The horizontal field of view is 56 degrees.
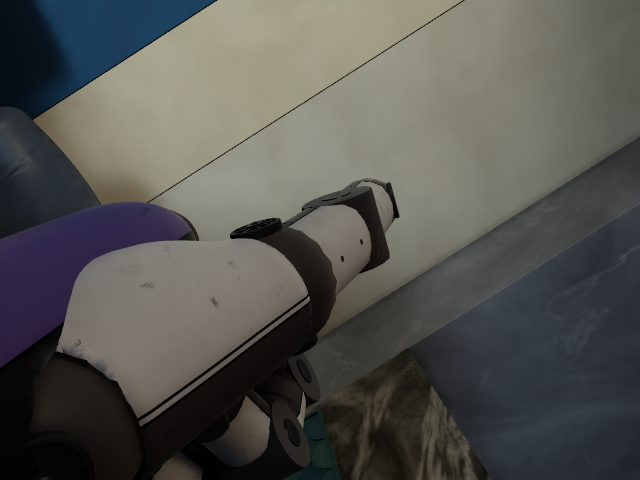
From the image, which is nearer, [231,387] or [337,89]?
[231,387]

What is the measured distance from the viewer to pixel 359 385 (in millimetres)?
2198

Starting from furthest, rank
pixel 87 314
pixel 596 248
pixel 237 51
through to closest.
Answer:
pixel 237 51, pixel 596 248, pixel 87 314

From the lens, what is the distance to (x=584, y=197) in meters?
2.443

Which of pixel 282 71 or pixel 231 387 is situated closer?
pixel 231 387

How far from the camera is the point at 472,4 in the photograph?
2.445m

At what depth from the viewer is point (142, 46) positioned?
2.360 m

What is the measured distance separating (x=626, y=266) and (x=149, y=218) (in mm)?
2429

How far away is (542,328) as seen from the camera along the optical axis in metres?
2.304

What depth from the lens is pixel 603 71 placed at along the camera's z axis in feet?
8.353

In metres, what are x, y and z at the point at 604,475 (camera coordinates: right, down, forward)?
(1.231, 1.019, 2.583)

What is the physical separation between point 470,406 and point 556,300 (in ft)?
1.747

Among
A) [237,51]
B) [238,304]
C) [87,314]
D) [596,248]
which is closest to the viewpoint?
[87,314]

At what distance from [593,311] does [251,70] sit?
1.653 metres

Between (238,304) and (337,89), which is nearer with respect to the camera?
(238,304)

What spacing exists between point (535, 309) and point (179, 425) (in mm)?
2313

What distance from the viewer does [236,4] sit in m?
2.362

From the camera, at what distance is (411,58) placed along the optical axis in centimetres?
246.3

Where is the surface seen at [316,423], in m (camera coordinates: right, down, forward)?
(-0.012, 0.654, 2.127)

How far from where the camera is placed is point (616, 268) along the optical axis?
2.277 meters

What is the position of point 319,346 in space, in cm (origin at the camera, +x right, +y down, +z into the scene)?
(-0.2, 46.2, 259.1)

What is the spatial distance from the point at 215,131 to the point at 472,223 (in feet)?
3.844

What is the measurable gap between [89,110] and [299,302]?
245.8 cm
